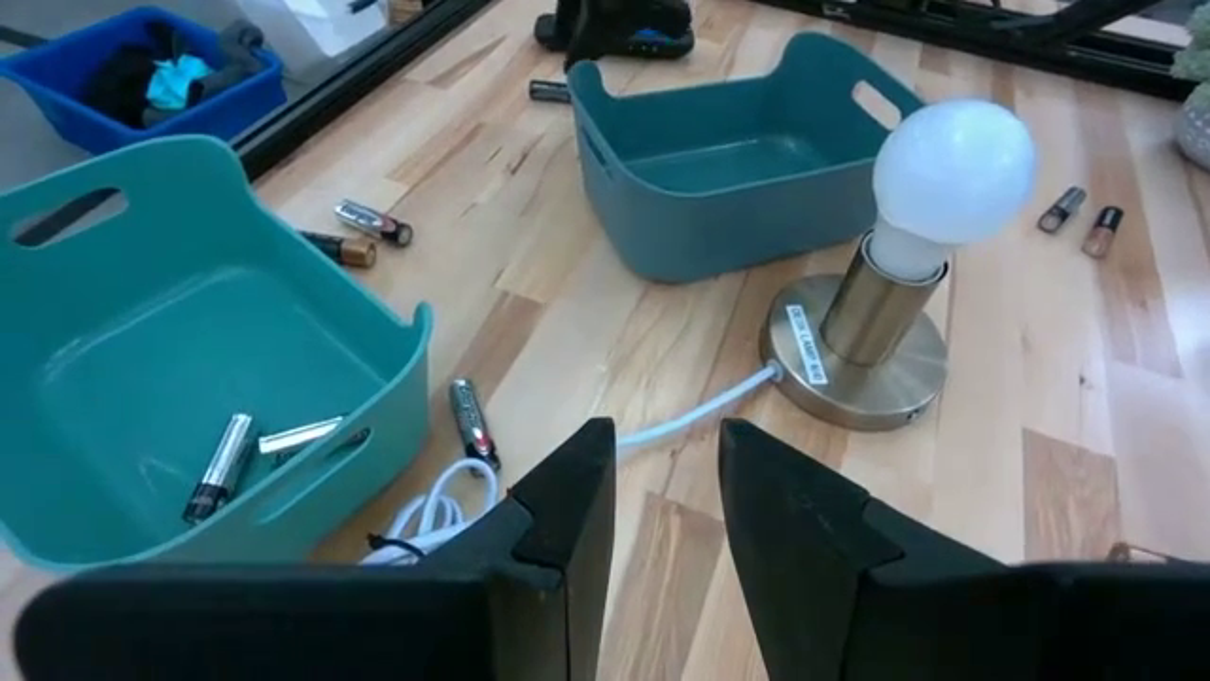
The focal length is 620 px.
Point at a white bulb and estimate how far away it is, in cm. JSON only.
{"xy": [955, 161], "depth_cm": 23.0}
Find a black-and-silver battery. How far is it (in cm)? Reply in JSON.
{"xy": [464, 400], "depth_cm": 30.2}
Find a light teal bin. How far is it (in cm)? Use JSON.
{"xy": [182, 318], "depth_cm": 32.8}
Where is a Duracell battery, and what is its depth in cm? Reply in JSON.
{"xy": [1099, 239], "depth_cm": 41.3}
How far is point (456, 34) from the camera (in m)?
0.55
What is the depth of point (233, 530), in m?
0.20
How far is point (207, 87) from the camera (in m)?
1.59
